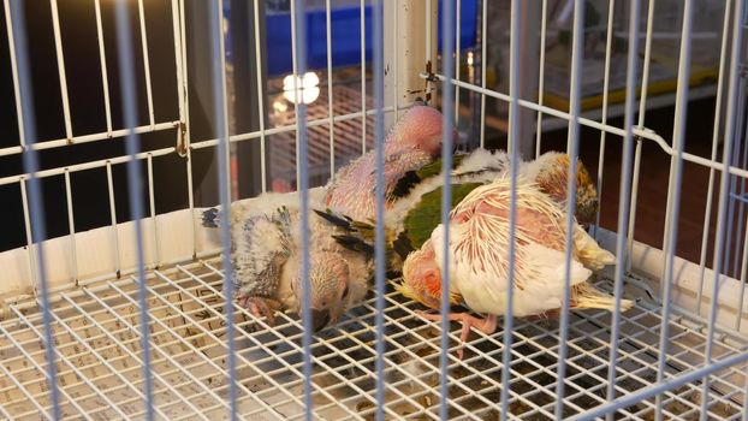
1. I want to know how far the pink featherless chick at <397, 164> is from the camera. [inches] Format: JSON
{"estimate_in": 41.0}
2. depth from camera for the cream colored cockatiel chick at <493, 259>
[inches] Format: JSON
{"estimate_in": 36.2}
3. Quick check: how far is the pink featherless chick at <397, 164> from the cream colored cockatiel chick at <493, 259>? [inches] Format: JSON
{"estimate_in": 5.7}
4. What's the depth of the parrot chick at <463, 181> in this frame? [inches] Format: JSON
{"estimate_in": 40.3}
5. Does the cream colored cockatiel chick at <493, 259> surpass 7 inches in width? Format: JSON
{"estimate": false}
